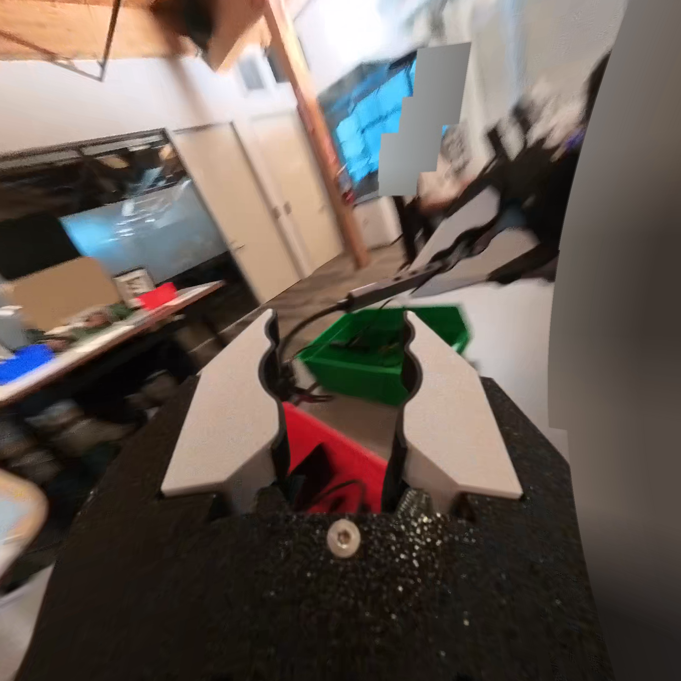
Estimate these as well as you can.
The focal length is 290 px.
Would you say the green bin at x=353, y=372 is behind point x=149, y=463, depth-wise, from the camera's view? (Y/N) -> Y
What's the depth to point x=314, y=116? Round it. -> 329 cm
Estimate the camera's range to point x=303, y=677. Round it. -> 4 cm
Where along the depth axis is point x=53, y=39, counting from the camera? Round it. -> 263 cm
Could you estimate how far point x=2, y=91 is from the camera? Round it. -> 251 cm
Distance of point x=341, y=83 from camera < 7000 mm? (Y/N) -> Y
